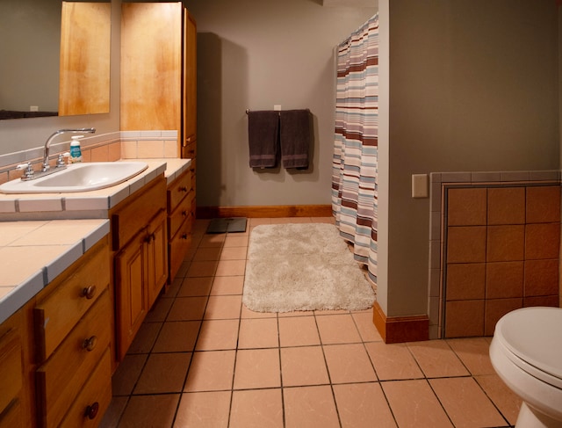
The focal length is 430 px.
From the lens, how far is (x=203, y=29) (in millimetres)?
4305

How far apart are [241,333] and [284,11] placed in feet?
11.1

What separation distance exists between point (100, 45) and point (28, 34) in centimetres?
97

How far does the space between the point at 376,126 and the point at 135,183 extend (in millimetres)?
1617

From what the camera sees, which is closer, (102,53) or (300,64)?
(102,53)

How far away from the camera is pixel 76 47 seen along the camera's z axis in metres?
2.44

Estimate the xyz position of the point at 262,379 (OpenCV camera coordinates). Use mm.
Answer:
(-78, 684, 1793)

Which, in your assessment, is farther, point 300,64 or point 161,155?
point 300,64

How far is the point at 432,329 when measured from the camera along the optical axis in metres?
2.05

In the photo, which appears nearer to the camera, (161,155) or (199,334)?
(199,334)

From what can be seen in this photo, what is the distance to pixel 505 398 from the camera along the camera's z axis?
1640 millimetres

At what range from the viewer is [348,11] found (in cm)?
434

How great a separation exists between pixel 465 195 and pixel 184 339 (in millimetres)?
1490

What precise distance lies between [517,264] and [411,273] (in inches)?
19.8

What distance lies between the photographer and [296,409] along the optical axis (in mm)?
1604

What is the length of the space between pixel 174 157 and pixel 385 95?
76.9 inches

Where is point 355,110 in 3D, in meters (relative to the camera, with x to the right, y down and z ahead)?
(0.57, -0.80, 3.33)

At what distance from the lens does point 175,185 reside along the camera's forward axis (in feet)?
8.83

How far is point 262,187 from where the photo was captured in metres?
4.58

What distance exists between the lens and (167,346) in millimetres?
2055

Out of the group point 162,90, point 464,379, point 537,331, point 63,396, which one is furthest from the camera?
point 162,90

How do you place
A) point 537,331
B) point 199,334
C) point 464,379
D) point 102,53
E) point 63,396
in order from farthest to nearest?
point 102,53 > point 199,334 > point 464,379 > point 537,331 > point 63,396

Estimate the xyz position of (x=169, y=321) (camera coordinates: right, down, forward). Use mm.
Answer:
(-593, 572, 2311)
